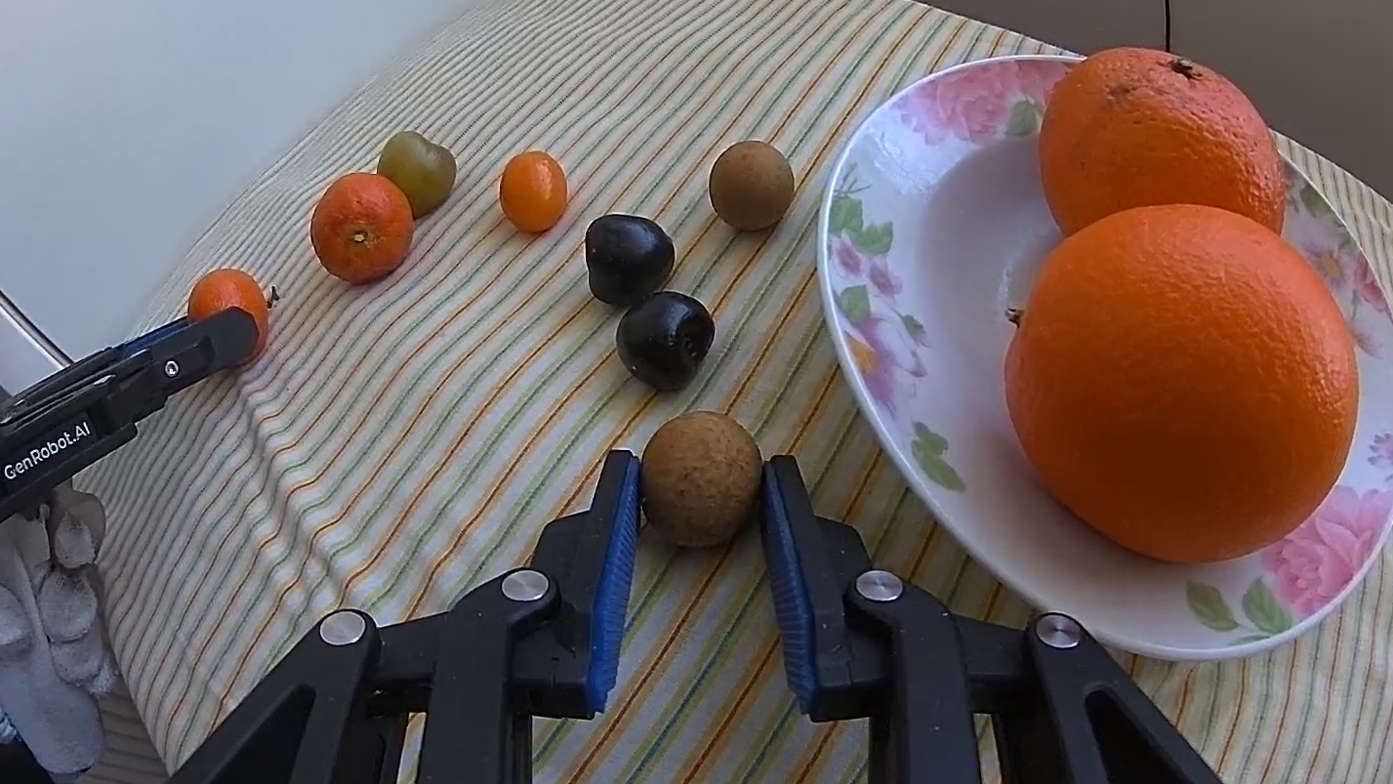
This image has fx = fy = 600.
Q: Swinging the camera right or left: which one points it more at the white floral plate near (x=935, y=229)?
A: right
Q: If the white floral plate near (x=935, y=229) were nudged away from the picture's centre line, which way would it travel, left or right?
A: right
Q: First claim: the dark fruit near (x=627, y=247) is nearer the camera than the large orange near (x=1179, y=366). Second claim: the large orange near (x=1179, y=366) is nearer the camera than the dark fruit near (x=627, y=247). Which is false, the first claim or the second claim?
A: the first claim
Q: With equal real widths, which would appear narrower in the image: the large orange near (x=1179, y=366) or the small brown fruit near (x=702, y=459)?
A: the small brown fruit
